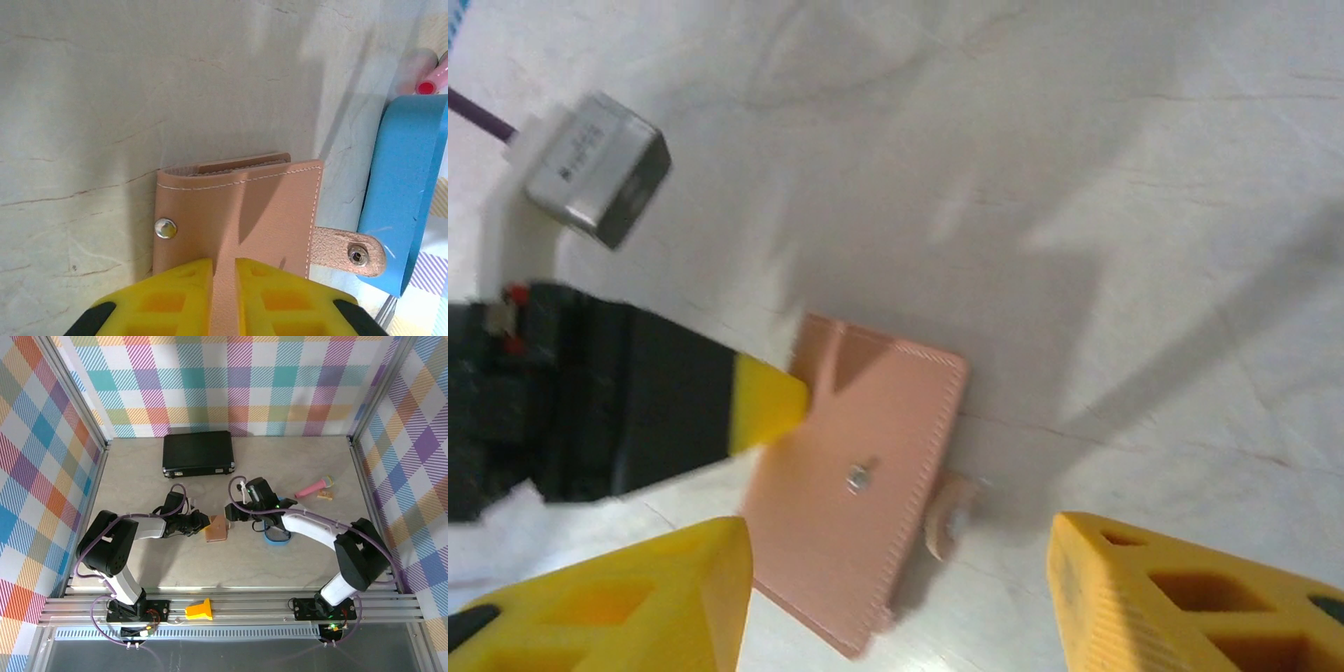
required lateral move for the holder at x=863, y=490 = Left
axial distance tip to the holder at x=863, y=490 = 8 centimeters
